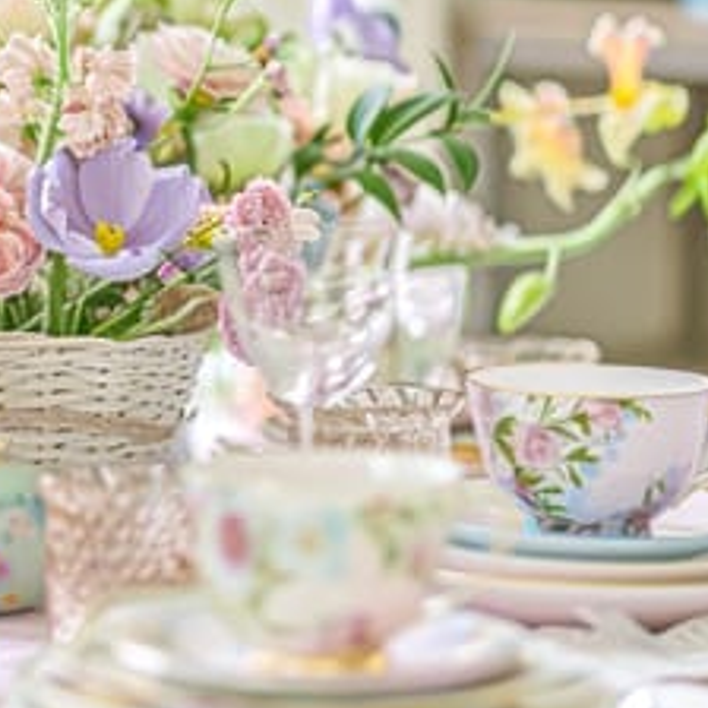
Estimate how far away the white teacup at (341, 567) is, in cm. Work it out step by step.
Edge pixels: (189, 500), (457, 500)
Real span ≈ 9.6 cm
Apparent span = 457 - 189 = 268 px
Focal length ≈ 3130 px
Distance from the camera = focal length * real span / apparent span = 3130 * 9.6 / 268 = 112.1 cm
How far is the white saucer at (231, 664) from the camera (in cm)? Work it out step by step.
Edge pixels: (90, 637), (525, 651)
Real span ≈ 16.2 cm
Apparent span = sqrt((525 - 90)^2 + (651 - 637)^2) = 435 px
Distance from the camera = focal length * real span / apparent span = 3130 * 16.2 / 435 = 116.6 cm
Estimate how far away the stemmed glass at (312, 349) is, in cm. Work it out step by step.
Edge pixels: (300, 249), (300, 444)
Real span ≈ 8.7 cm
Apparent span = 444 - 249 = 195 px
Distance from the camera = focal length * real span / apparent span = 3130 * 8.7 / 195 = 139.6 cm
